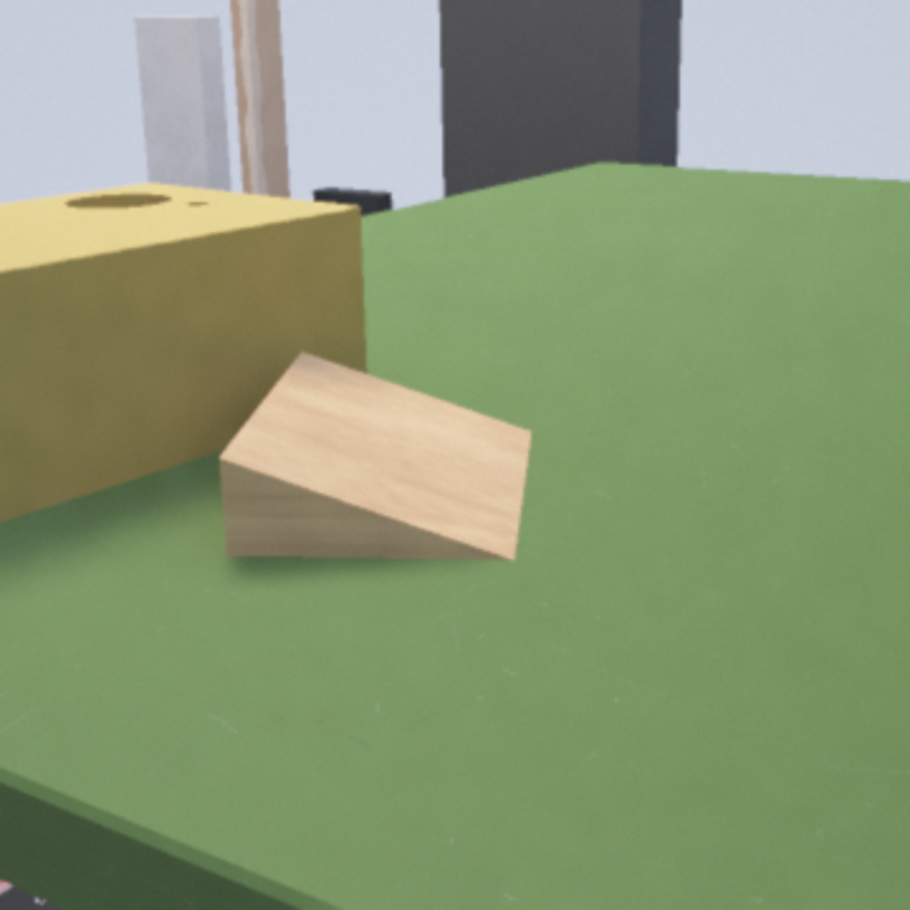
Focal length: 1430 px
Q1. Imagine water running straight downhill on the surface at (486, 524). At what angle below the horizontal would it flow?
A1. 20 degrees.

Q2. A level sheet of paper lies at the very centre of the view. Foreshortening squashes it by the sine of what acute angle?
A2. 18 degrees.

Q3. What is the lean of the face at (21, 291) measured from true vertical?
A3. 0 degrees.

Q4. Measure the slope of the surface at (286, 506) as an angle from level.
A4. 90 degrees.

